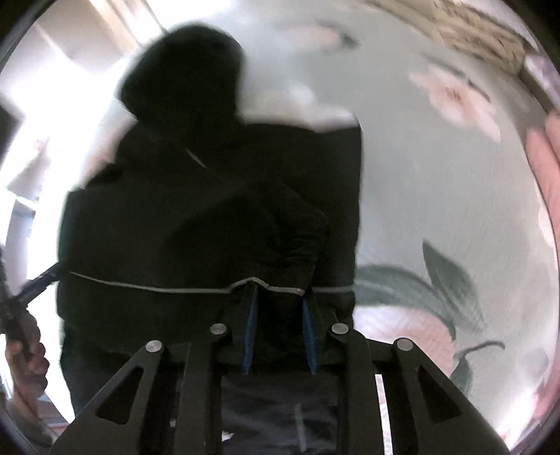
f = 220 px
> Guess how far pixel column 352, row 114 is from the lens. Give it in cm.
24.1
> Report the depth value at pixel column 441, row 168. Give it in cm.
20.1
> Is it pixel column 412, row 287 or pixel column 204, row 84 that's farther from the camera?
pixel column 204, row 84
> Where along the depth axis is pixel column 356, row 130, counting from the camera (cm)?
23.3
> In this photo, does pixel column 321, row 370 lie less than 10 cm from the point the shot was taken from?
Yes
